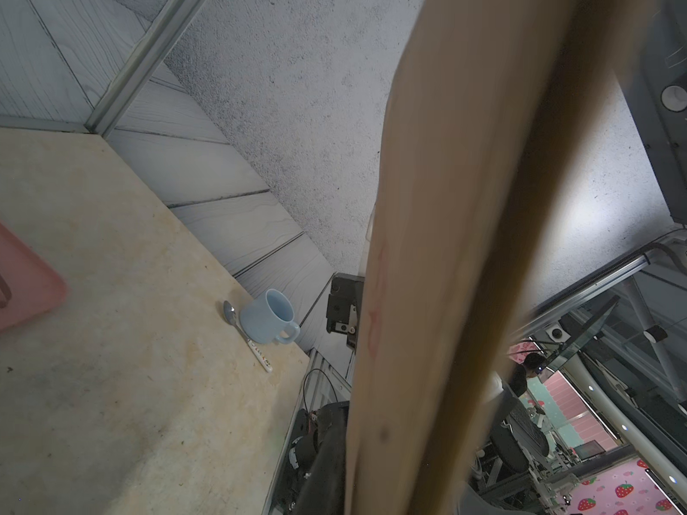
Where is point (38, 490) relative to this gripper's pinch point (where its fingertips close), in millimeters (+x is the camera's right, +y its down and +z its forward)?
(-314, 166, 201)

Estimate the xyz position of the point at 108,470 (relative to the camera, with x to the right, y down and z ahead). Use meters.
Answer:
(-0.280, 0.238, 0.342)

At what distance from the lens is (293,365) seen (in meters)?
0.738

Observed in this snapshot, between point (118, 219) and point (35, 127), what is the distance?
197 mm

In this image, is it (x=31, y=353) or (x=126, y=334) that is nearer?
(x=31, y=353)

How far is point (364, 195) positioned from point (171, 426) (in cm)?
56.3

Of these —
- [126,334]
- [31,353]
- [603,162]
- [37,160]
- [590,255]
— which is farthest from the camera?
[590,255]

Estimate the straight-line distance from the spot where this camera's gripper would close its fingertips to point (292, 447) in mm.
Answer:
571

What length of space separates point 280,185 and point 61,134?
417 millimetres

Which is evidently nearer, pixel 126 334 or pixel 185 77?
pixel 126 334

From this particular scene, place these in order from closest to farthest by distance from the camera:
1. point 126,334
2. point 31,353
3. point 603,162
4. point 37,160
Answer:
1. point 31,353
2. point 126,334
3. point 37,160
4. point 603,162

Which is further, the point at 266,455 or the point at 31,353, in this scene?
the point at 266,455

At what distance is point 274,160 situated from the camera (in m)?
0.717

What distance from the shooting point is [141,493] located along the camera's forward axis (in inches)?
13.86

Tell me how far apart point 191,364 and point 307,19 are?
2.225 ft

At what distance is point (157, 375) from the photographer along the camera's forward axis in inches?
17.95

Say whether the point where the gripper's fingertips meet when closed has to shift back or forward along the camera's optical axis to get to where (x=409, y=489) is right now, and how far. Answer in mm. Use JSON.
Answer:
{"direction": "back", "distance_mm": 36}

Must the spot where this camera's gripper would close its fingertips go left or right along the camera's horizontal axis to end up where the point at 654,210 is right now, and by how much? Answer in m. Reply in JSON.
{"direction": "right", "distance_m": 0.707}

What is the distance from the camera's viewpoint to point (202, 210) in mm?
757

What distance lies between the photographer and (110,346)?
0.428 meters

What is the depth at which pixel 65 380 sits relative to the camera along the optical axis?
0.364m

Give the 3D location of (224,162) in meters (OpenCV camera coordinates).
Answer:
(-0.285, -0.212, 0.719)

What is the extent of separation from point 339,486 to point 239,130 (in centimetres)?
75.8

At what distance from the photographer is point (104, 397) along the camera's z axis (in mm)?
384

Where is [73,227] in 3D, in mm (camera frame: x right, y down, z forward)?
(-443, -45, 495)

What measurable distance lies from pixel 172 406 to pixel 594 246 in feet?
3.042

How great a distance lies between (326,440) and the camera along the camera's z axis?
8.3 centimetres
